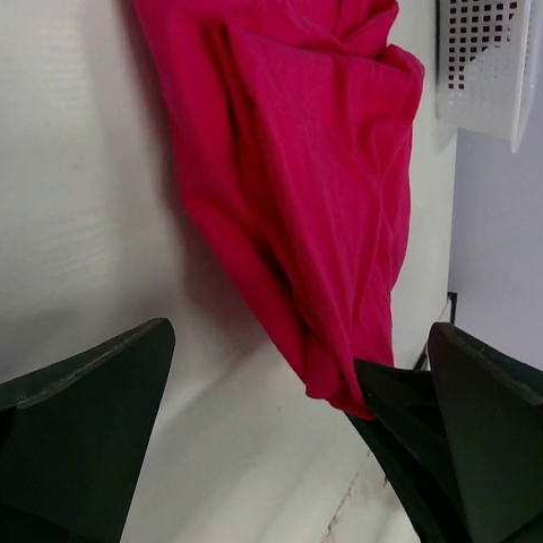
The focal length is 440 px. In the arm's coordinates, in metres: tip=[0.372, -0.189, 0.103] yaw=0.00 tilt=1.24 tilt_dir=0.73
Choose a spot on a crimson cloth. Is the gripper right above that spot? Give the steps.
Crimson cloth: pixel (292, 101)
Going straight down, the gripper lands at: (130, 302)
Error right in the picture ≈ 0.063 m
Error up in the picture ≈ 0.085 m
Picture right, in the arm's axes = (cos(yaw), sin(yaw)) = (cos(0.00), sin(0.00)) = (1.000, 0.000)
Picture up, in the arm's axes = (-sin(yaw), cos(yaw)) = (0.000, 1.000)
Move = error right × picture right + error up × picture up = 0.063 × (1.000, 0.000) + 0.085 × (0.000, 1.000) = (0.063, 0.085) m
Target = tip + move = (0.372, -0.189) + (0.063, 0.085) = (0.435, -0.104) m
Length of the move = √(0.063² + 0.085²) = 0.106 m
Lined up (within 0.02 m)? 0.106 ≥ 0.02, so no
